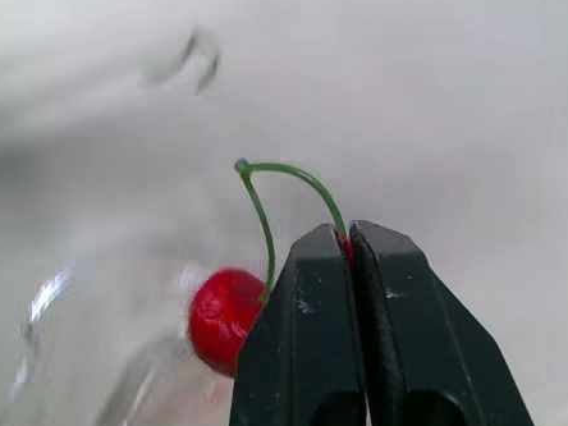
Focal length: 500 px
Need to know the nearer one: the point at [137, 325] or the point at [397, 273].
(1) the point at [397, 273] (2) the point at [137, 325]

(1) the point at [397, 273]

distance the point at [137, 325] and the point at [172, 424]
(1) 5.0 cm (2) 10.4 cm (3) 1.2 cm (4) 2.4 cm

(1) 5.0 cm

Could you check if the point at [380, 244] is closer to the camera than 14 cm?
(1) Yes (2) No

(1) Yes

